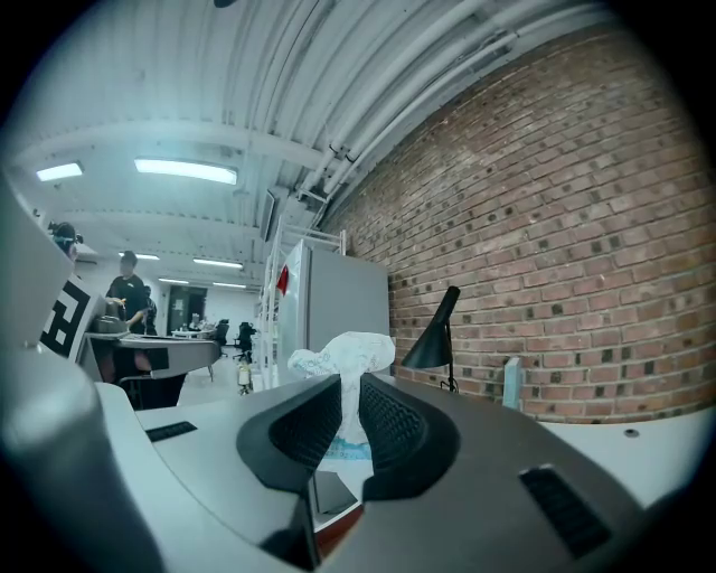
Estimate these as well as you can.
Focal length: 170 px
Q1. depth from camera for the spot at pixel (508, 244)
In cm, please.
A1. 53 cm

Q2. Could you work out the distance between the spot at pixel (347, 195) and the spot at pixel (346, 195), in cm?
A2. 4 cm

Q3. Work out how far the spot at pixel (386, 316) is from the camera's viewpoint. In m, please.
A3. 0.96 m

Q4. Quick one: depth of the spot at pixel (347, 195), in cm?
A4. 177 cm

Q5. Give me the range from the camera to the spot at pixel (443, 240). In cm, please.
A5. 79 cm

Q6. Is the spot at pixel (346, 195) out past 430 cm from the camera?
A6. nope

